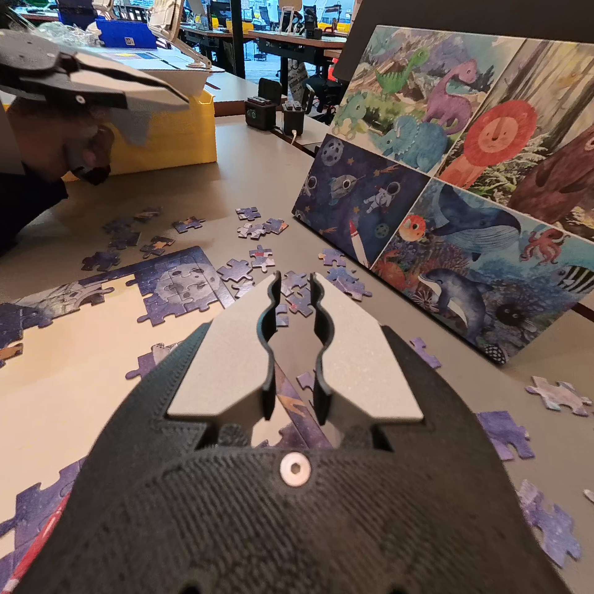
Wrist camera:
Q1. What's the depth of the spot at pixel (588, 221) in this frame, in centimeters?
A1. I'd say 18.1 centimeters.

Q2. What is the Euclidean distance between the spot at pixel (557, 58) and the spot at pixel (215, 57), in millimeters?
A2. Straight line: 5137 millimeters.

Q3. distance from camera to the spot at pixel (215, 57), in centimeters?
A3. 374.5 centimeters from the camera.

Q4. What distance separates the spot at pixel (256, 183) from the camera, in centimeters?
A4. Approximately 43.4 centimeters.

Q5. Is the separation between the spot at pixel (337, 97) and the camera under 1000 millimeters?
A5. no

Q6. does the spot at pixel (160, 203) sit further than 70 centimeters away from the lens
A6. no

